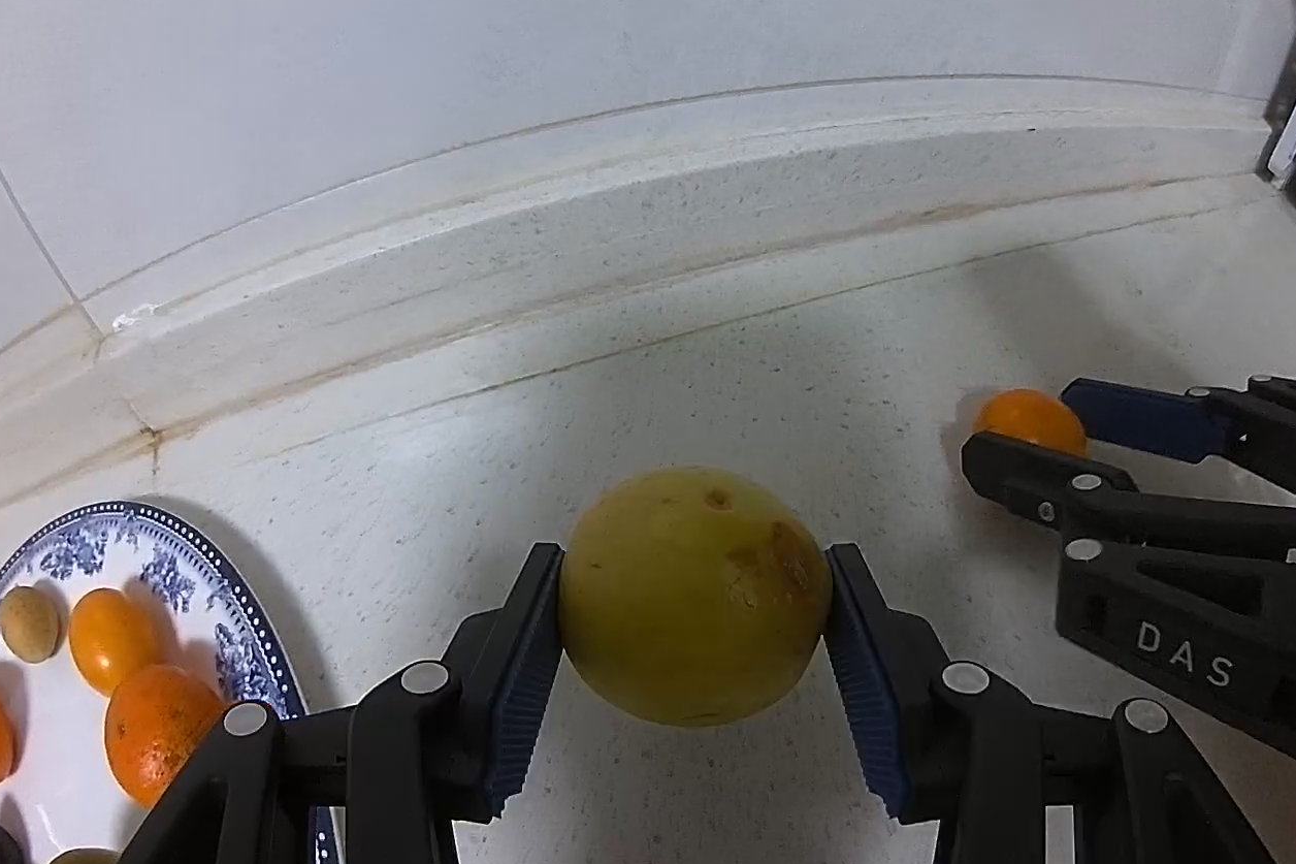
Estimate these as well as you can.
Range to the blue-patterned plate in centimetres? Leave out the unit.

13.0

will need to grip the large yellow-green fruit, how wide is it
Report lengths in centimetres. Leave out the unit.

4.3

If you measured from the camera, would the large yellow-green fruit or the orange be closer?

large yellow-green fruit

